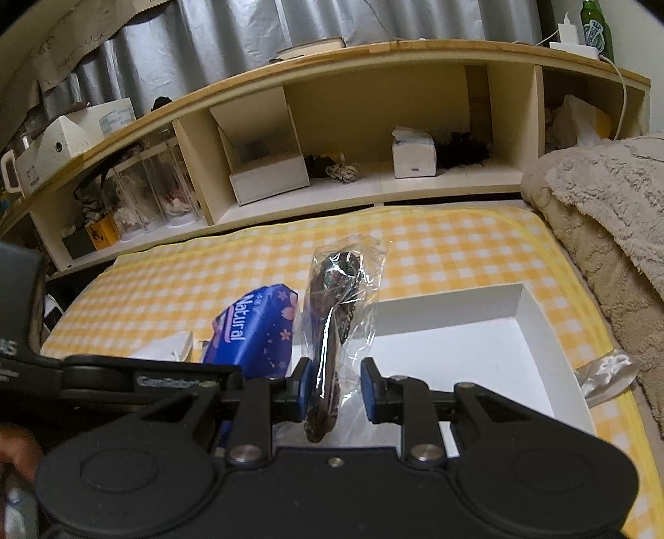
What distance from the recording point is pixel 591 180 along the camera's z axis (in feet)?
0.973

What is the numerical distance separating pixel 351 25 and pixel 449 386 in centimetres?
83.5

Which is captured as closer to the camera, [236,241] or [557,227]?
[557,227]

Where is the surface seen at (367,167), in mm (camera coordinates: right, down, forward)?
(67, -294, 716)

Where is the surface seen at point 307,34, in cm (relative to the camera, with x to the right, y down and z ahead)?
(-8.4, -66.5, 60.6)

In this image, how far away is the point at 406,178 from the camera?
0.613 m

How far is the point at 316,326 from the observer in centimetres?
14.7

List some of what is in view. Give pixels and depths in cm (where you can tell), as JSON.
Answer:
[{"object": "white box", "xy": [540, 332], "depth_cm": 27.1}, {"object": "beige blanket", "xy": [606, 207]}, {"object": "wooden shelf", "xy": [374, 125], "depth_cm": 69.8}]

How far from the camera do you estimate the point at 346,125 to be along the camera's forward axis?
70.0 cm

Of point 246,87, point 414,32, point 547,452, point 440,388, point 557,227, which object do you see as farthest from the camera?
point 414,32

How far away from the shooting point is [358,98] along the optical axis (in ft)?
2.158

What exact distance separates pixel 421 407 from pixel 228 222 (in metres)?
0.631

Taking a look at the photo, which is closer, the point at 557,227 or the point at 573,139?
the point at 557,227

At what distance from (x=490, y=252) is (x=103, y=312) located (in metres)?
0.727

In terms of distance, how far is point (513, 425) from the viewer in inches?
2.36

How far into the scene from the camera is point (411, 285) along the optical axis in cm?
40.8

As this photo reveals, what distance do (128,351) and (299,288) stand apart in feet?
1.004

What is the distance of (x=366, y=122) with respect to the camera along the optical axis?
2.282 feet
